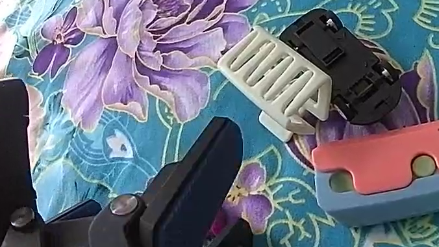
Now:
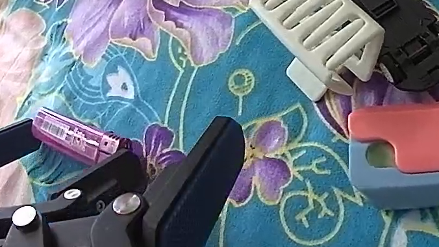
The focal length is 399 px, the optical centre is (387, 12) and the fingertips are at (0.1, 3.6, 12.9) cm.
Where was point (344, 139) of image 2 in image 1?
[312, 171]
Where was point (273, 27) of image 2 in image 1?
[239, 85]
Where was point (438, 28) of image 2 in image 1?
[381, 67]
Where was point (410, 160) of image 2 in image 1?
[366, 184]
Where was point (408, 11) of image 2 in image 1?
[354, 55]
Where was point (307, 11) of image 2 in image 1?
[265, 68]
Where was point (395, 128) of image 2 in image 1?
[351, 158]
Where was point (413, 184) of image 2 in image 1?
[372, 203]
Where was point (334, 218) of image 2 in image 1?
[312, 239]
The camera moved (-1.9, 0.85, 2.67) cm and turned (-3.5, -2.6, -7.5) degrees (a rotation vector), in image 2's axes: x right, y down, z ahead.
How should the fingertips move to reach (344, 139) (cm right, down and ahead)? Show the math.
Match in image 1: (312, 171)
Lens distortion: too large to triangulate
Estimated depth ≈ 16.6 cm
Right of the camera ≈ -1.9 cm
Down from the camera ≈ 5.5 cm
From the fingertips = (right, down, depth) - fingertips = (-1.9, 5.5, 16.6) - (0.1, 3.6, 12.9) = (-2.0, 1.9, 3.7) cm
Is that point where the fingertips would close? no
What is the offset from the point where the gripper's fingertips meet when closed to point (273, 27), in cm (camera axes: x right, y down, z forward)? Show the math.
Match in image 1: (239, 85)
Lens distortion: too large to triangulate
Estimated depth ≈ 15.0 cm
Right of the camera = (x - centre x) × depth / focal length = (273 - 387) × 15.0 / 399 = -4.3 cm
Down from the camera = (y - centre y) × depth / focal length = (27 - 12) × 15.0 / 399 = 0.6 cm
From the fingertips = (right, down, depth) - fingertips = (-4.3, 0.6, 15.0) - (0.1, 3.6, 12.9) = (-4.4, -3.0, 2.1) cm
Is that point where the fingertips would close? no
